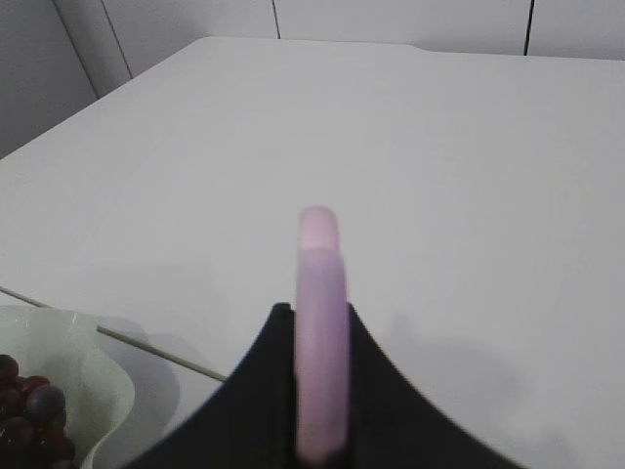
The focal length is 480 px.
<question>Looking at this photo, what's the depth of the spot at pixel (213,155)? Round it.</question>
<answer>~22 inches</answer>
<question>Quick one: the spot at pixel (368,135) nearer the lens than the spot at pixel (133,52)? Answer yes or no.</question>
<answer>yes</answer>
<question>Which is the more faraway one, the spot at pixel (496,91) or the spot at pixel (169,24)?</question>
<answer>the spot at pixel (169,24)</answer>
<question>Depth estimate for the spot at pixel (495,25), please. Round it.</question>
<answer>~27 inches</answer>
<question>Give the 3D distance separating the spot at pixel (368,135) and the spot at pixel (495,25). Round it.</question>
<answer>~11 inches</answer>
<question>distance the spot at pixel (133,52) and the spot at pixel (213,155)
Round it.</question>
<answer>~24 inches</answer>
